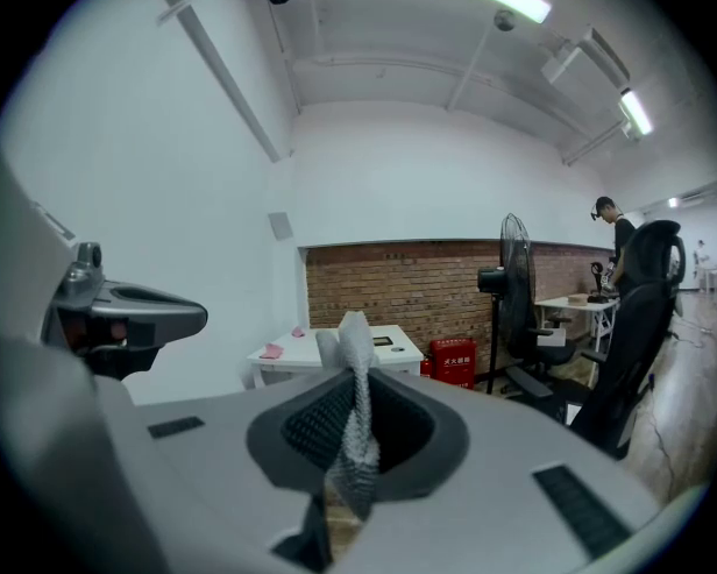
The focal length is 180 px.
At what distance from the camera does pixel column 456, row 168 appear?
The depth at pixel column 456, row 168 is 138 cm.
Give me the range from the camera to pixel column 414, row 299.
The distance from the camera to pixel column 414, row 299 is 151 cm.
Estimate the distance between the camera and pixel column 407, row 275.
Measured from the camera, pixel column 407, row 275 is 151 cm away.
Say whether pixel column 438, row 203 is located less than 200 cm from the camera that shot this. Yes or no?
Yes
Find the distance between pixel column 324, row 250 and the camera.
Pixel column 324, row 250 sits 153 cm from the camera.
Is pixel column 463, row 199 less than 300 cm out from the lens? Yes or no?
Yes
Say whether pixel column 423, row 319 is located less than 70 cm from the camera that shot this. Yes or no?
No
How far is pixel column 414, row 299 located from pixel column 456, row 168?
The distance separating pixel column 414, row 299 and pixel column 456, row 168 is roughly 137 cm.
